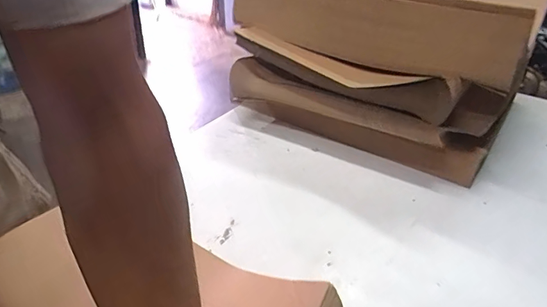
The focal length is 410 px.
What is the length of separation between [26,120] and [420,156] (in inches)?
30.56

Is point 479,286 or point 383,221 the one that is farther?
point 383,221

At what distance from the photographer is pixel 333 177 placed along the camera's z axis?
0.724 metres

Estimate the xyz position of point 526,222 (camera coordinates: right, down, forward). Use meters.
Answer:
(0.391, 0.107, 0.608)

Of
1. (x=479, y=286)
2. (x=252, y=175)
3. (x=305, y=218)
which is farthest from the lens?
(x=252, y=175)

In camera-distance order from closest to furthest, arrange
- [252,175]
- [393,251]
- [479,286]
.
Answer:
[479,286] < [393,251] < [252,175]

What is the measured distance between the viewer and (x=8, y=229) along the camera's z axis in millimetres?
570

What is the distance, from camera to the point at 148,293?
27.2cm

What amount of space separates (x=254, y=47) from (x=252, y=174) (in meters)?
0.228

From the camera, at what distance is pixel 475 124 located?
634 millimetres

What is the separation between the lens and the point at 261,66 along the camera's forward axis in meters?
0.762

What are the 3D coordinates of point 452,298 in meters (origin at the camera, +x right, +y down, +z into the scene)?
(0.229, 0.186, 0.513)

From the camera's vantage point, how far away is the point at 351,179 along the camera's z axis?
0.714 m

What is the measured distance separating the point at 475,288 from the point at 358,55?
40.7 centimetres

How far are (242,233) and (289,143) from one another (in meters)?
0.244

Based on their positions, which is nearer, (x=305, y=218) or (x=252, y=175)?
(x=305, y=218)

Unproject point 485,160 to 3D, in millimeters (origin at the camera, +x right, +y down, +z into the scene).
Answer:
(372, 12, 695)

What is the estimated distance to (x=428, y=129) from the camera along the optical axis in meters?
0.621

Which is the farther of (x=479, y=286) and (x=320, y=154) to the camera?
(x=320, y=154)

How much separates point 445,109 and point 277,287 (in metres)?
0.363

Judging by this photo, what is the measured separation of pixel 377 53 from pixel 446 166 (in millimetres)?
226

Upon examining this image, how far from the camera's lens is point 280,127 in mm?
835

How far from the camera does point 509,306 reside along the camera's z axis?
495 mm
